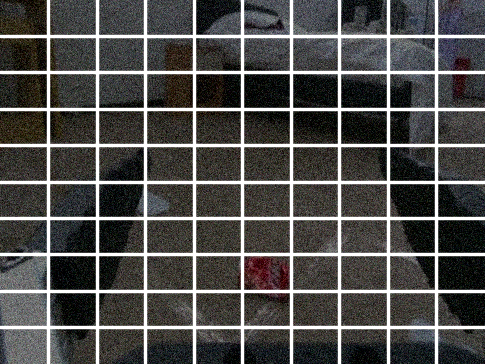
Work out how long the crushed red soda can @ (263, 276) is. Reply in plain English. I make the crushed red soda can @ (263, 276) about 13.0 cm.
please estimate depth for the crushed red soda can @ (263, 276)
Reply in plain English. 71.1 cm or so.
